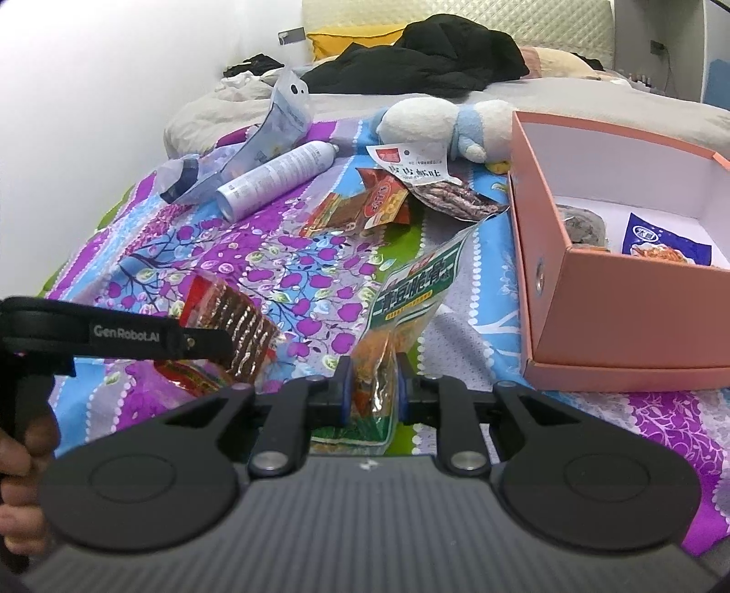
(1) Give me the depth of the red snack packet at pixel (237, 319). Measure in cm. Round it.
Solution: 21
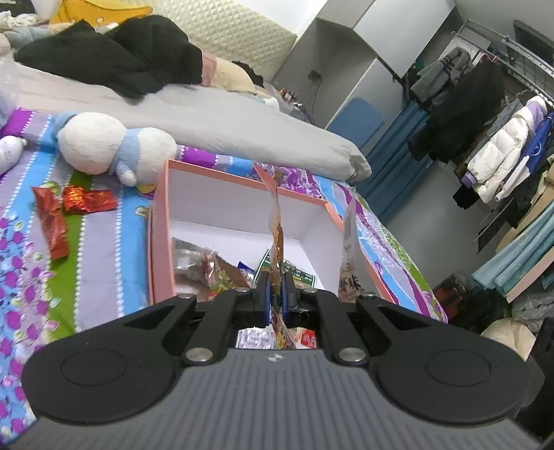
(2) Give me the depth of the plush toy at pixel (114, 145). Measure in cm. Round it.
Solution: 35
